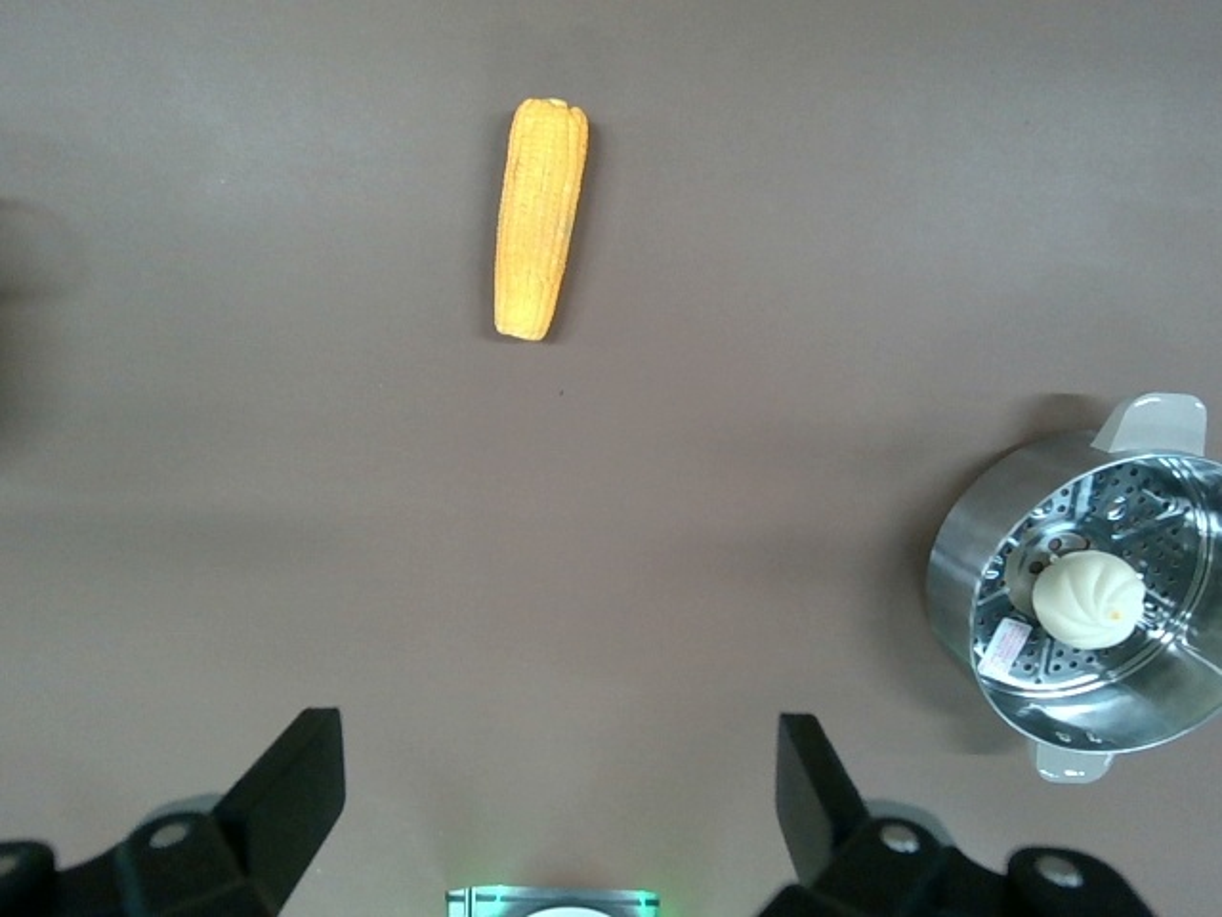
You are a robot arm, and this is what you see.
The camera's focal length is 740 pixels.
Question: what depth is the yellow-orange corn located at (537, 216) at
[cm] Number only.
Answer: 47.8

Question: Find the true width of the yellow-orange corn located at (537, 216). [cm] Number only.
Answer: 4.9

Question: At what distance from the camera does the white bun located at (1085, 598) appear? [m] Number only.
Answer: 0.566

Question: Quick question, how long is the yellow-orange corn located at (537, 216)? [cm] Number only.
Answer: 15.4

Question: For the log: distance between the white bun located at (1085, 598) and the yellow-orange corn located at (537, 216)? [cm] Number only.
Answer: 49.9

